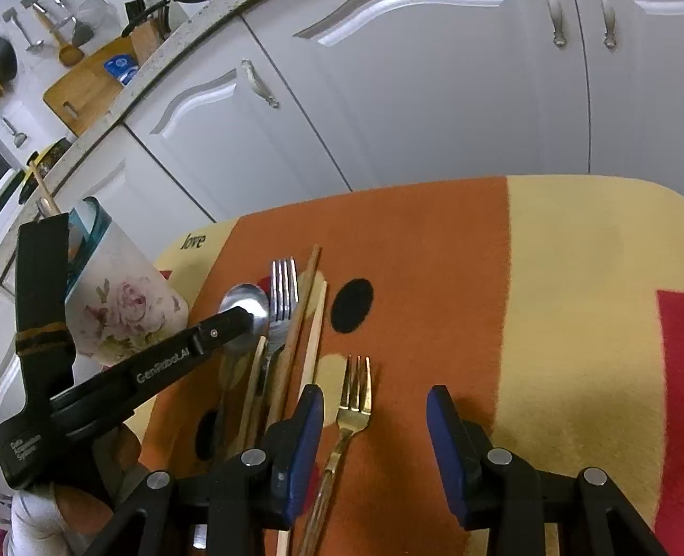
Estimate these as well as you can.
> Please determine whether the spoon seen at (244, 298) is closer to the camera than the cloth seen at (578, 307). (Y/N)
N.
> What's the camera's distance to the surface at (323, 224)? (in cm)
Approximately 25.5 cm.
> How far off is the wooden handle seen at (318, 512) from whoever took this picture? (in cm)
Approximately 12.3 cm.
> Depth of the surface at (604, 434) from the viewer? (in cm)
Approximately 8.9 cm.
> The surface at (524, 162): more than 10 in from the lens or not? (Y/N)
Y.
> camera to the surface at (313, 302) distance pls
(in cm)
Approximately 20.9 cm.
